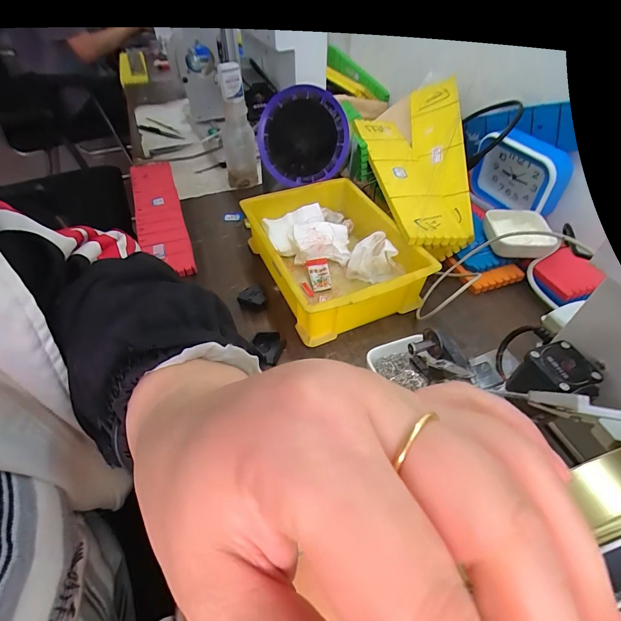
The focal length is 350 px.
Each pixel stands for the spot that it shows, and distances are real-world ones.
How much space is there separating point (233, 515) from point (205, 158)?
78.4 cm

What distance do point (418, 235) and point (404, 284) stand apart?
3.25 inches

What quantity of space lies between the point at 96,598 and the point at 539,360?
0.38m

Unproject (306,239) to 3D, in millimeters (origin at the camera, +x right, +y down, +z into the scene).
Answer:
(-5, -101, 498)

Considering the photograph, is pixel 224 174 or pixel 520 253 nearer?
pixel 520 253

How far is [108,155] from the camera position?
2.14 meters

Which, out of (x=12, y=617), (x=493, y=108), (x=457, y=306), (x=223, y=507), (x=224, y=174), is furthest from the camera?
(x=224, y=174)

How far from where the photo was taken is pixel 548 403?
0.636ft

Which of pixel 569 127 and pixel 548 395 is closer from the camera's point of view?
pixel 548 395

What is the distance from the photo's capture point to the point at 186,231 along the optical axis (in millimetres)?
550

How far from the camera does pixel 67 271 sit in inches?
8.96

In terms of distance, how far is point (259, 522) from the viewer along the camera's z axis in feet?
0.26

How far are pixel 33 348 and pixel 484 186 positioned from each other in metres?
0.66

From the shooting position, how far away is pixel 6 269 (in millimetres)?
175

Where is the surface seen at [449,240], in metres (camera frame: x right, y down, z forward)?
(0.177, -0.089, 0.446)

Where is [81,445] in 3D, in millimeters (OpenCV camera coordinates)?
(-167, 99, 256)

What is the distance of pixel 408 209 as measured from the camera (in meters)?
0.49

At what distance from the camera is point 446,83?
651 mm

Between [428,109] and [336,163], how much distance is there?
232 mm

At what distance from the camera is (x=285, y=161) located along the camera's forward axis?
2.391 feet

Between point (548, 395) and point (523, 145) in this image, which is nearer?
point (548, 395)

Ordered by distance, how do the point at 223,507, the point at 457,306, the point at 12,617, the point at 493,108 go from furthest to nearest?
the point at 493,108
the point at 457,306
the point at 12,617
the point at 223,507

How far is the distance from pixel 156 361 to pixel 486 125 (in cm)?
67.5
